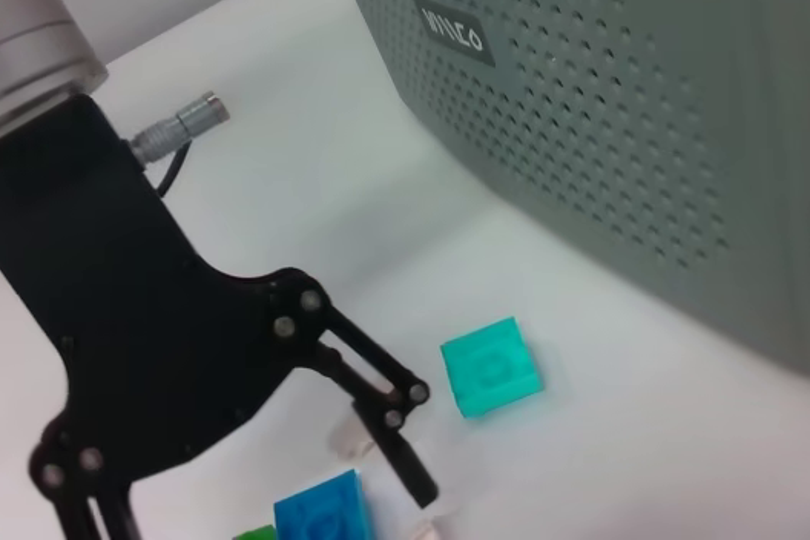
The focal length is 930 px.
what is distance of the teal block to the camera
(Unit: meters) Format: JSON
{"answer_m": 0.344}
how wide the teal block is, in meters? Format: JSON
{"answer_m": 0.033}
